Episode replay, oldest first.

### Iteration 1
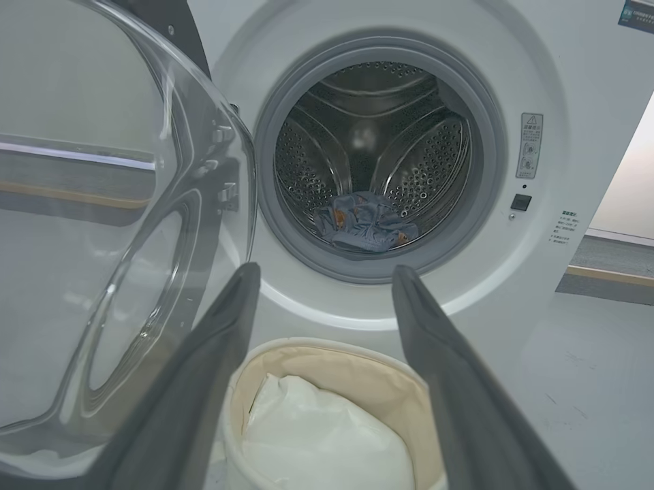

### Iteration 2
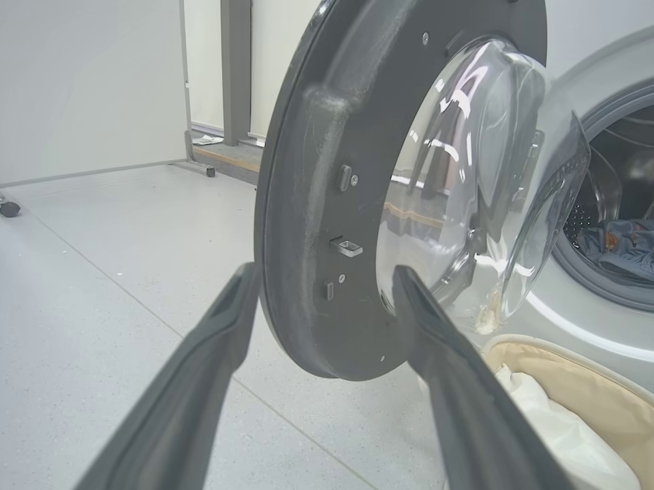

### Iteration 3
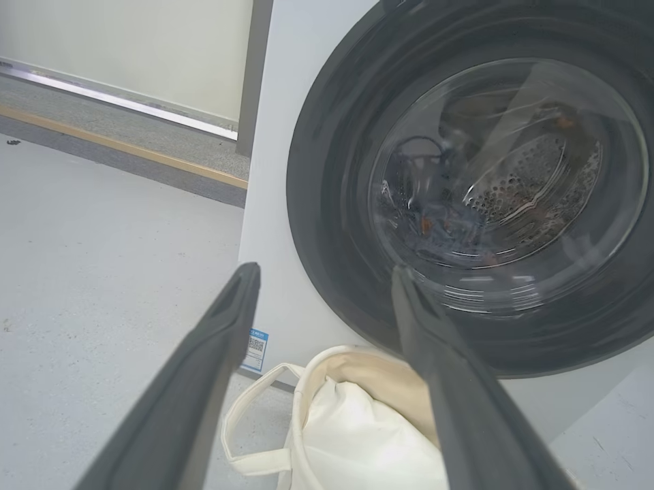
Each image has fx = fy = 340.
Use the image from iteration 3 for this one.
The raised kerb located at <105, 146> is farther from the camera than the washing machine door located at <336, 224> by 27.4 inches.
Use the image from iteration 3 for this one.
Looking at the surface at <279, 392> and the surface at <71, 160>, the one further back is the surface at <71, 160>.
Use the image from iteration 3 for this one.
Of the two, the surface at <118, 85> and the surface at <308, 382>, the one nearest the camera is the surface at <308, 382>.
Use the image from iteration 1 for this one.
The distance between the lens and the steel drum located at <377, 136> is 26.3 inches.
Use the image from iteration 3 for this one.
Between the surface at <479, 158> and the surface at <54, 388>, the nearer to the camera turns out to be the surface at <479, 158>.
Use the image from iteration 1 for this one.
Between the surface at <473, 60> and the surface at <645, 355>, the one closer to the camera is the surface at <473, 60>.
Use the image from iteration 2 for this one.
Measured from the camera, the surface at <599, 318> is 19.5 inches away.
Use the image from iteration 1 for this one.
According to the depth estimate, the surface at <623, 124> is 14.3 inches from the camera.
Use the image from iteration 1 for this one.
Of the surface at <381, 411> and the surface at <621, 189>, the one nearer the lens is the surface at <381, 411>.
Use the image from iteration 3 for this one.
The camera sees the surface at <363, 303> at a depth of 16.1 inches.
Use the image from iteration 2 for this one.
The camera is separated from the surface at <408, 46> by 5.6 inches.
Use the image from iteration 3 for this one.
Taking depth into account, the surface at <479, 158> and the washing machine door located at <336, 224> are 7.3 inches apart.
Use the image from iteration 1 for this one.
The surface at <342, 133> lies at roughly 26.2 inches from the camera.
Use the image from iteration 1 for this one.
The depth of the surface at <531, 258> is 17.6 inches.
